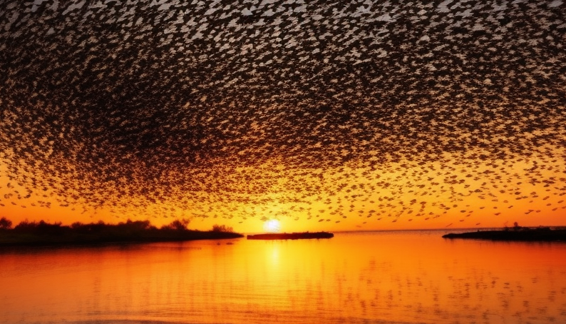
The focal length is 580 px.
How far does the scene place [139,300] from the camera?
833 inches

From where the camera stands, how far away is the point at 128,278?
98.9 ft

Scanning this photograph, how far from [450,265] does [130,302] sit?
23166 mm

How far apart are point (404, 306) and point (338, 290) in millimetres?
5744

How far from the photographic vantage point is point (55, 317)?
17219mm

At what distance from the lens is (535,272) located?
29119 mm

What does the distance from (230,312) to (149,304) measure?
11.9 feet

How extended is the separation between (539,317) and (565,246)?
48.1 metres

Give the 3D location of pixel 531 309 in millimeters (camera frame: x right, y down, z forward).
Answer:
(7302, 4327, 17092)

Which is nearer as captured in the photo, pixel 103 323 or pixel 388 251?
pixel 103 323

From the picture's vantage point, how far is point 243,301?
20.7m

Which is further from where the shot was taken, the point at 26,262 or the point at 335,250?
the point at 335,250

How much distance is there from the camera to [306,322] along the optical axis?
1573 cm

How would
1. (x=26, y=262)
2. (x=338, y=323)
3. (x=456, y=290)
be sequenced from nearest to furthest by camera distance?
(x=338, y=323) → (x=456, y=290) → (x=26, y=262)

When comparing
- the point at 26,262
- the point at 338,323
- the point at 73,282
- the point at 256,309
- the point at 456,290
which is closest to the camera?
the point at 338,323

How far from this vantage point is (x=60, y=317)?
17.3 metres

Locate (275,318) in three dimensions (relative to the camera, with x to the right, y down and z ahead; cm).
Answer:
(-20, 442, 1659)

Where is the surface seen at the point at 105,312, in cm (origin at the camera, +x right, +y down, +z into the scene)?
(-540, 458, 1798)

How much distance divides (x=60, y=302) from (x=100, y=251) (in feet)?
185

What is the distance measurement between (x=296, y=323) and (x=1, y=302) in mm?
11637

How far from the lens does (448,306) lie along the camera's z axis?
59.6ft

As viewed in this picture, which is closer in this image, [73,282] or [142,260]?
[73,282]

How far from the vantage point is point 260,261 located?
50308 mm
